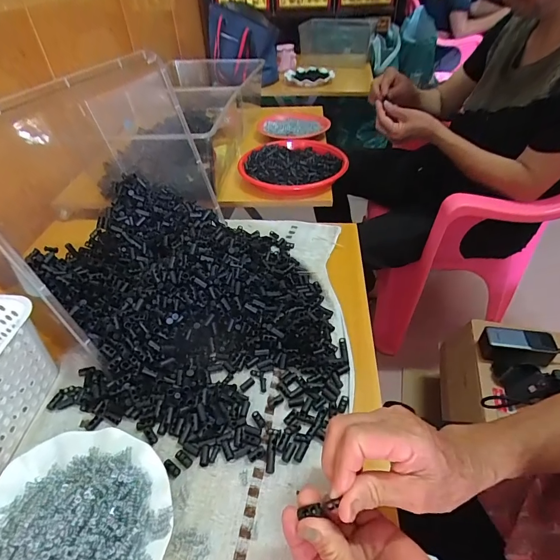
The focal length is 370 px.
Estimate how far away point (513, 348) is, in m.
0.733
